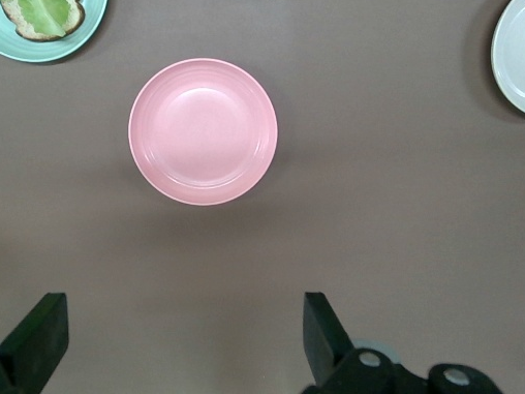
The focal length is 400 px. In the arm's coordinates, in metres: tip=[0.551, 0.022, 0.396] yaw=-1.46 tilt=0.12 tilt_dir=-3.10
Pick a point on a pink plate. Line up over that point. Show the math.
Pink plate: at (203, 125)
Where the gripper would land: (206, 134)
Error right in the picture ≈ -0.006 m
Error up in the picture ≈ 0.012 m
Picture right, in the arm's axes = (cos(yaw), sin(yaw)) = (cos(-1.46), sin(-1.46)) = (0.111, -0.994)
Picture up, in the arm's axes = (-sin(yaw), cos(yaw)) = (0.994, 0.111)
Move = error right × picture right + error up × picture up = -0.006 × (0.111, -0.994) + 0.012 × (0.994, 0.111) = (0.011, 0.007) m
Goal = tip + move = (0.551, 0.022) + (0.011, 0.007) = (0.562, 0.029) m
Distance to move = √(0.011² + 0.007²) = 0.013 m
Lined up before moving (within 0.02 m)? 0.013 < 0.02, so yes
